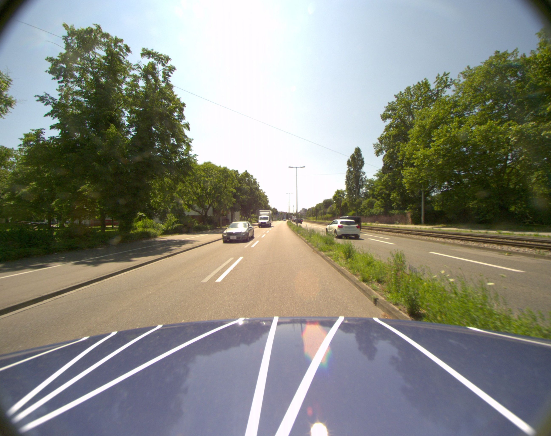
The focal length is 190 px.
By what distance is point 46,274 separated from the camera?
5863mm

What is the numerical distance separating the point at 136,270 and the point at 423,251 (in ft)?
40.3

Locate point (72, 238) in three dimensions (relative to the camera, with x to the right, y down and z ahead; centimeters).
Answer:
(-1030, 94, 977)

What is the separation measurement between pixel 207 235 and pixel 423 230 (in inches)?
952

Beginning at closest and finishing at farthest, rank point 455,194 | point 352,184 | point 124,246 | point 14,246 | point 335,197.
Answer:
point 14,246 < point 124,246 < point 455,194 < point 352,184 < point 335,197

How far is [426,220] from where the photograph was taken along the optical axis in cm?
3216

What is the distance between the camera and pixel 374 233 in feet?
66.1

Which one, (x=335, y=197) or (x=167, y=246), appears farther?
(x=335, y=197)

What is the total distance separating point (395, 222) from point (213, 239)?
36.2m

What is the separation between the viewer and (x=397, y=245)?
37.2ft

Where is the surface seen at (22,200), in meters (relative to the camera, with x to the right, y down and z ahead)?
(-42.89, -3.40, 32.71)

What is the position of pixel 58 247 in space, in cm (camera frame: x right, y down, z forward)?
(-988, 125, 876)

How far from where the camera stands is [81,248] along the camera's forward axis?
9.50 meters

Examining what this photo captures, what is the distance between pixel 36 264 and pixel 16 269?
2.45 feet

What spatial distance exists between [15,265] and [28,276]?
7.93 ft

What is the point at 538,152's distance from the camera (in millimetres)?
17128

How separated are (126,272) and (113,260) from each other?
247cm

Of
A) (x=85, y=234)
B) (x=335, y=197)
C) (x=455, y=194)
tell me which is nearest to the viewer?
(x=85, y=234)

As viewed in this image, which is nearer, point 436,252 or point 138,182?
point 436,252

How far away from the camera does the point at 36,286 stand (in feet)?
16.1

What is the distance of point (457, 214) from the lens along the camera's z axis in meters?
31.2

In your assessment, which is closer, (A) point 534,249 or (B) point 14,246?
(B) point 14,246

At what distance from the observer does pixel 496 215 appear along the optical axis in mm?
25352
